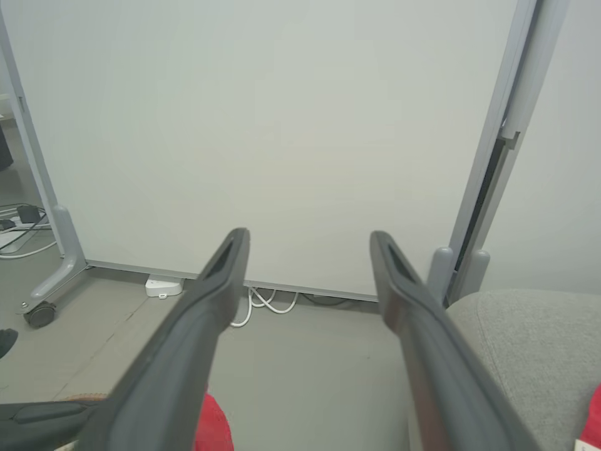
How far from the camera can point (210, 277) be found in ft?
0.287

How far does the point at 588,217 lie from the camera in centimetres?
58.0

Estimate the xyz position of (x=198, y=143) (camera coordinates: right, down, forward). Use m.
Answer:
(-0.215, -0.172, 0.647)

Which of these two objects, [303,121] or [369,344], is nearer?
[303,121]

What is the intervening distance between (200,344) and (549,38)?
66.4 centimetres

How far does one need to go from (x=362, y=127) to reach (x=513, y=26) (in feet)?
0.937

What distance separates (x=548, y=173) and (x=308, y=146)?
465 millimetres

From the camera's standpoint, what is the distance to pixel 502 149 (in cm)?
55.7

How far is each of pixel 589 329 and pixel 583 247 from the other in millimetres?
424

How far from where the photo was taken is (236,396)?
24.19 inches

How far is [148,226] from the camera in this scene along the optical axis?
77.3 centimetres

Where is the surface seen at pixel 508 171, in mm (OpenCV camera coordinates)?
(402, -105, 570)

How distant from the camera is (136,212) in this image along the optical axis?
2.487 ft

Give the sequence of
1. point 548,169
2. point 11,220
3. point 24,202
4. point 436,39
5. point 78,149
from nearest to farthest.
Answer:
1. point 436,39
2. point 548,169
3. point 78,149
4. point 11,220
5. point 24,202

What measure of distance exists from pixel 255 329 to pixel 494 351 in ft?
1.853

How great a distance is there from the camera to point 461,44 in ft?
1.600

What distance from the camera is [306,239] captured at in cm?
71.8

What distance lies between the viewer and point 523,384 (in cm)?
27.1

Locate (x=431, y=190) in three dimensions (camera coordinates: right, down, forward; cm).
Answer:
(26.7, -7.1, 61.4)

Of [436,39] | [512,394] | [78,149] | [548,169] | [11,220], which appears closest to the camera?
[512,394]

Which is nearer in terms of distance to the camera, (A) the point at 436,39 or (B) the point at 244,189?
(A) the point at 436,39

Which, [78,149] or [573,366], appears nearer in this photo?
[573,366]

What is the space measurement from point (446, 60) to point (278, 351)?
676 mm
